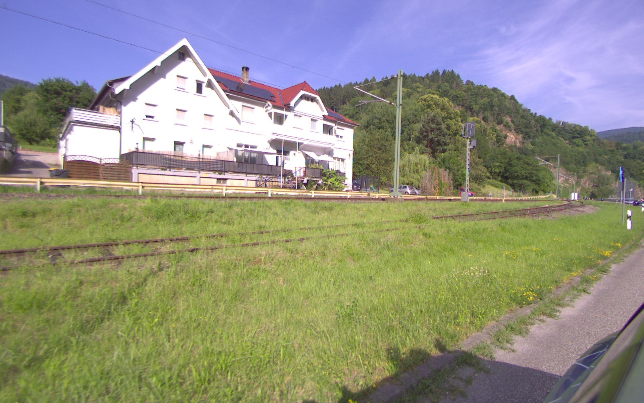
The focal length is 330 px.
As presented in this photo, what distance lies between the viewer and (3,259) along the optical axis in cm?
509

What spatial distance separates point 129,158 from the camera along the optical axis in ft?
75.8

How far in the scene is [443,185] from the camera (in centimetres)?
4743

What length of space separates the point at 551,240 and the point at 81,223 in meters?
13.2

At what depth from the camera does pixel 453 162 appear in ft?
168

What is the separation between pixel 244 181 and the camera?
28561 mm

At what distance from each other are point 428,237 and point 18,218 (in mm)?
10114

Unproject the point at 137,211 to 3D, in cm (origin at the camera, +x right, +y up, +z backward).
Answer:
(-516, -37, -954)

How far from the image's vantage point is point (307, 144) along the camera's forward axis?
122ft

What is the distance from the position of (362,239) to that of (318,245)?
119cm

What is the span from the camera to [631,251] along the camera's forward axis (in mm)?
9807

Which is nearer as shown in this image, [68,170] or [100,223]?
[100,223]

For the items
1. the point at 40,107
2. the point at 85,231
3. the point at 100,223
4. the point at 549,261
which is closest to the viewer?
the point at 549,261

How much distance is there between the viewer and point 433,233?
29.6ft

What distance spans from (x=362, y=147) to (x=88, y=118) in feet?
149

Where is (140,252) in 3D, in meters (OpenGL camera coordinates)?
(-2.90, -0.86, -5.44)

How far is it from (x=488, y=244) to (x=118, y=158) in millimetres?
22649

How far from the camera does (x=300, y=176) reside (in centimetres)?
3655

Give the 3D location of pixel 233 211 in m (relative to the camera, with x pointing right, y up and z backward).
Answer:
(-2.86, -0.44, -11.28)

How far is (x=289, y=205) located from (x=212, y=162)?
50.5ft

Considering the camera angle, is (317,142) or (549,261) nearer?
(549,261)

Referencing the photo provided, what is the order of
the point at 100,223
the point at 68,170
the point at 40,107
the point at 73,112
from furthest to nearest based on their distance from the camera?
the point at 40,107
the point at 73,112
the point at 68,170
the point at 100,223
